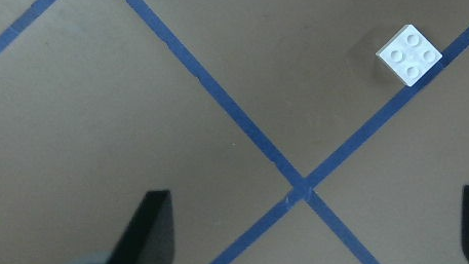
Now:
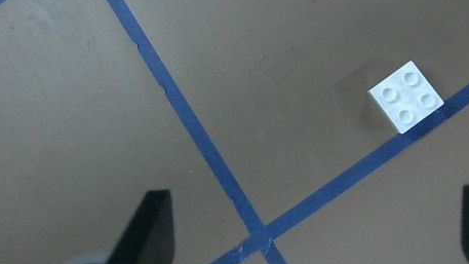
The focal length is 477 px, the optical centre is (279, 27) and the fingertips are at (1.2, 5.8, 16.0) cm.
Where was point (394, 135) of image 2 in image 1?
[402, 87]
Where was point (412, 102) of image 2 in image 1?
[415, 59]
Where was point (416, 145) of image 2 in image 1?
[421, 93]
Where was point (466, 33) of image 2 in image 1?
out of view
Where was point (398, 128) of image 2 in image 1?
[406, 82]
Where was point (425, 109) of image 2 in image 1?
[427, 63]
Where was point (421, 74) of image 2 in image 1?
[420, 34]
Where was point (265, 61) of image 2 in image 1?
[283, 40]
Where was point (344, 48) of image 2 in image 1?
[351, 20]
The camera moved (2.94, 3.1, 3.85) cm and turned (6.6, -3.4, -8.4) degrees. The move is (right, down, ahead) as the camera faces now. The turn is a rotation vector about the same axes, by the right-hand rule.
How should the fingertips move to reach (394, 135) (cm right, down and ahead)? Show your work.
In image 1: (402, 87)
Lens distortion: small
With the camera's turn undone = (402, 87) rotated by (-6.6, 3.4, 8.4) degrees = (421, 166)
Disparity in y = 166 - 135 = 31 px
Pixels from centre = 166 - 27 = 139 px
Depth = (focal length * move down - pixels from centre * move ahead) / disparity = (477 * 3.1 - 139 * 3.85) / 31 = (1478.7 - 535.15) / 31 = 943.55 / 31 = 30.4 cm
Right of the camera = (x - centre x) * depth / focal length = (394 - 279) * 30.4 / 477 = 7.3 cm
Down from the camera = (y - centre y) * depth / focal length = (135 - 27) * 30.4 / 477 = 6.9 cm
From the fingertips = (right, down, depth) - fingertips = (7.3, 6.9, 30.4) - (1.2, 5.8, 16.0) = (6.1, 1.1, 14.4) cm
Between the fingers? no
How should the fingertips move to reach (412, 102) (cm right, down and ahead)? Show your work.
In image 1: (415, 59)
Lens distortion: small
With the camera's turn undone = (415, 59) rotated by (-6.6, 3.4, 8.4) degrees = (438, 138)
Disparity in y = 138 - 102 = 36 px
Pixels from centre = 138 - 27 = 111 px
Depth = (focal length * move down - pixels from centre * move ahead) / disparity = (477 * 3.1 - 111 * 3.85) / 36 = (1478.7 - 427.35) / 36 = 1051.35 / 36 = 29.2 cm
Right of the camera = (x - centre x) * depth / focal length = (412 - 279) * 29.2 / 477 = 8.1 cm
Down from the camera = (y - centre y) * depth / focal length = (102 - 27) * 29.2 / 477 = 4.6 cm
From the fingertips = (right, down, depth) - fingertips = (8.1, 4.6, 29.2) - (1.2, 5.8, 16.0) = (6.9, -1.2, 13.2) cm
Between the fingers? no
